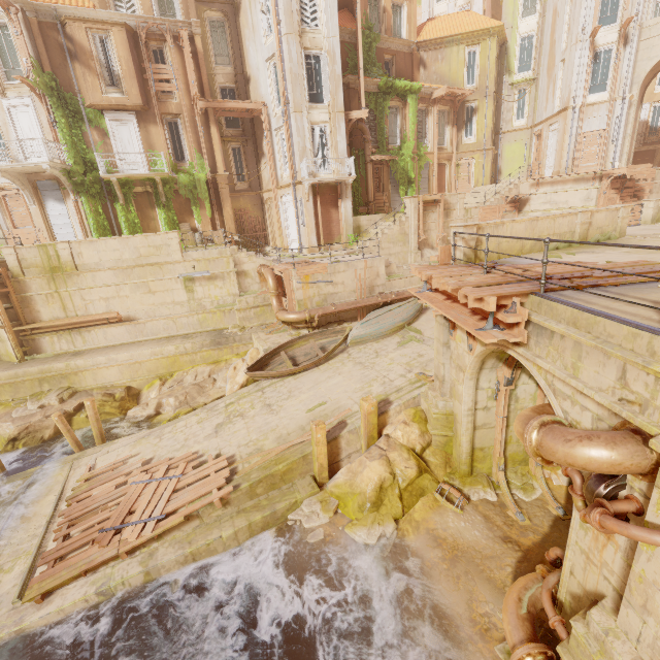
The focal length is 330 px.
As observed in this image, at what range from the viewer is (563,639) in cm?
526

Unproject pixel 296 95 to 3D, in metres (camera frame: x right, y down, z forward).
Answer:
(-2.01, -14.07, 19.80)

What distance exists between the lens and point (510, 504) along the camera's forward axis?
937 centimetres

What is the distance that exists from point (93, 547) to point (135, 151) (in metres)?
21.4

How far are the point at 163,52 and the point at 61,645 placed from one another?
27.7 meters

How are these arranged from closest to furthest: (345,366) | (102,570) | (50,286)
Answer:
(102,570) → (345,366) → (50,286)

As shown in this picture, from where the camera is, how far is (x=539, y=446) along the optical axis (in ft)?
15.3

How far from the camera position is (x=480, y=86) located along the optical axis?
89.0ft

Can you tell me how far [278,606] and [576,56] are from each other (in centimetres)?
3484

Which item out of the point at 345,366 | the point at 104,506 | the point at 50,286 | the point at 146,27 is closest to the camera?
the point at 104,506

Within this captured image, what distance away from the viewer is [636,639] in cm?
425

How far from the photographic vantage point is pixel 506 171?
101 feet

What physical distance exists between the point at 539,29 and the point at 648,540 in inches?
1506

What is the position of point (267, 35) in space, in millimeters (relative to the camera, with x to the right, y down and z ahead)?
(-3905, -18429, 20656)

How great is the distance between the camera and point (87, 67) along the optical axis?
18.4m

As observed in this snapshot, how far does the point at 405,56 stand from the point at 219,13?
48.0 ft

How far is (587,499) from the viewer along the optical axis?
184 inches

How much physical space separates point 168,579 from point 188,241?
63.2 feet

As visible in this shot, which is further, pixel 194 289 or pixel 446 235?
pixel 446 235

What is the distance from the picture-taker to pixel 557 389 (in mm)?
5504

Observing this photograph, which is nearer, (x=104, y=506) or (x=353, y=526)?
(x=353, y=526)

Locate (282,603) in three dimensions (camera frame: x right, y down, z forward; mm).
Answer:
(-1181, 6741, 8125)

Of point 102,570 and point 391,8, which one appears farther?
point 391,8
